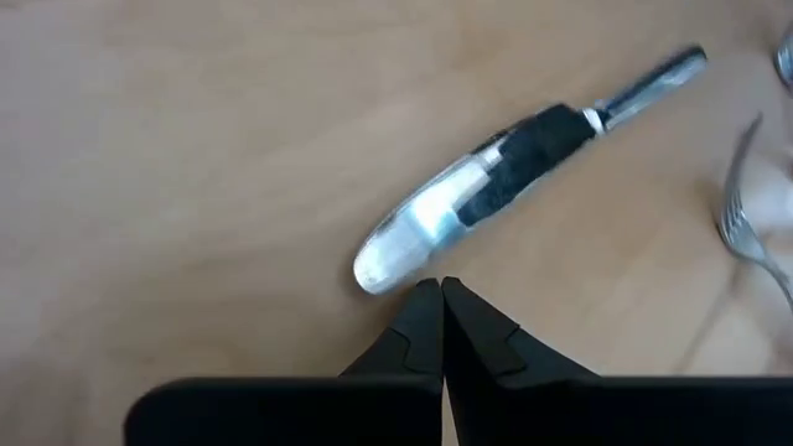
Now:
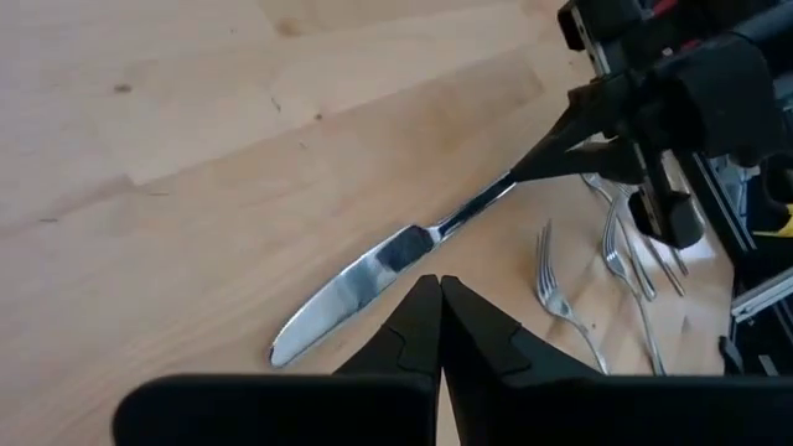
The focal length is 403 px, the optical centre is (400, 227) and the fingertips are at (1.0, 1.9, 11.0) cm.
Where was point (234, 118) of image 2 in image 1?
out of view
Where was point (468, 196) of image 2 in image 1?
[639, 72]
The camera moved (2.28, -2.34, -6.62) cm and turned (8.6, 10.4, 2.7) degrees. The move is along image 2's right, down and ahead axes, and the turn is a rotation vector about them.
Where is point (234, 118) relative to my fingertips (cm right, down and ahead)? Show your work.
Match in image 1: out of view, so can't triangulate
Depth by eye ≈ 18.0 cm
Right of the camera = (x - centre x) * depth / focal length = (234 - 400) * 18.0 / 403 = -7.4 cm
Down from the camera = (y - centre y) * depth / focal length = (118 - 227) * 18.0 / 403 = -4.9 cm
From the fingertips = (right, down, depth) - fingertips = (-7.4, -4.9, 18.0) - (1.0, 1.9, 11.0) = (-8.4, -6.8, 7.0) cm
Between the fingers? no
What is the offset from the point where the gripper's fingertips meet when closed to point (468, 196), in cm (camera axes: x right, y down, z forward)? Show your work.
Match in image 1: (639, 72)
Lens distortion: small
Corrected for the turn = (639, 72) rotated by (-8.6, -10.4, -2.7) degrees = (536, 140)
Shift in x = 536 - 468 = 68 px
Pixels from centre = 536 - 400 = 136 px
Depth = (focal length * move right - pixels from centre * move ahead) / shift = (403 * 2.28 - 136 * (-6.62)) / 68 = (918.84 - (-900.32)) / 68 = 1819.16 / 68 = 26.8 cm
Right of the camera = (x - centre x) * depth / focal length = (468 - 400) * 26.8 / 403 = 4.5 cm
Down from the camera = (y - centre y) * depth / focal length = (196 - 227) * 26.8 / 403 = -2.1 cm
From the fingertips = (right, down, depth) - fingertips = (4.5, -2.1, 26.8) - (1.0, 1.9, 11.0) = (3.5, -4.0, 15.8) cm
Between the fingers? no
